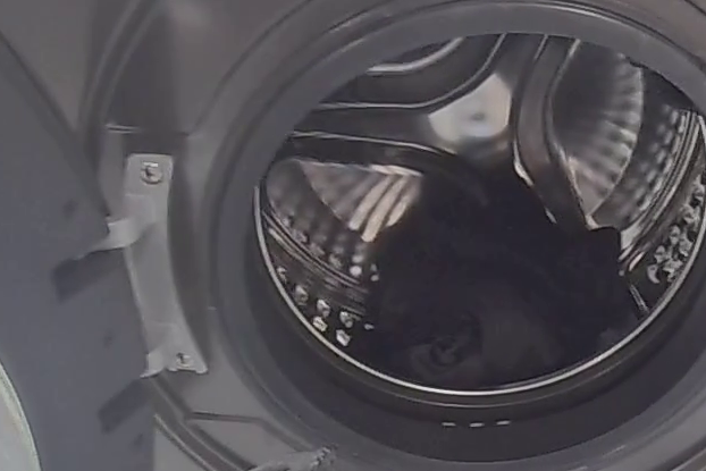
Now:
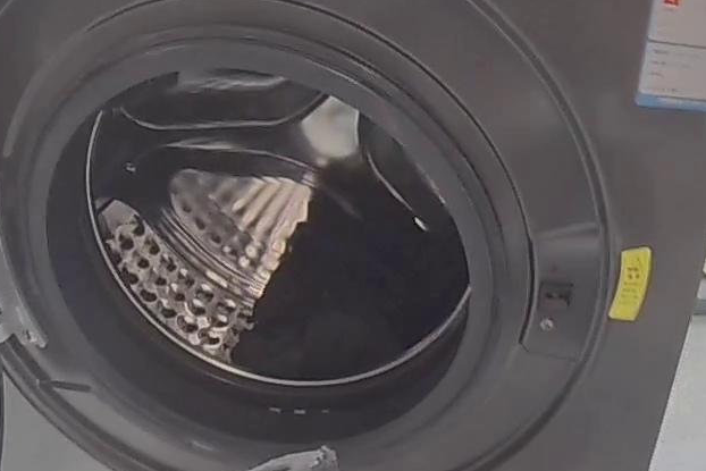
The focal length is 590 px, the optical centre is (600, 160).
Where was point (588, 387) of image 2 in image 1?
out of view
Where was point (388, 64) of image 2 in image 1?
out of view
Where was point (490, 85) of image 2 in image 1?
out of view
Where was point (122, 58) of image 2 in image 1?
[407, 10]
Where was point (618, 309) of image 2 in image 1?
out of view
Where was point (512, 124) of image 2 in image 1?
out of view
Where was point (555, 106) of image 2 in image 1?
out of view
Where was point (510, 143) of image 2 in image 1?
out of view
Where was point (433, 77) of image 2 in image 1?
out of view
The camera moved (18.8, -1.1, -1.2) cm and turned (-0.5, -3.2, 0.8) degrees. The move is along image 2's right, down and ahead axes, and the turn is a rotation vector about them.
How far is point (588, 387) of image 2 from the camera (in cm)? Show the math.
Same point in image 1: out of view, so can't triangulate
Depth by eye ≈ 41.0 cm
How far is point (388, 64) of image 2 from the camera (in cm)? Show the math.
Same point in image 1: out of view, so can't triangulate
Depth by eye ≈ 30.3 cm
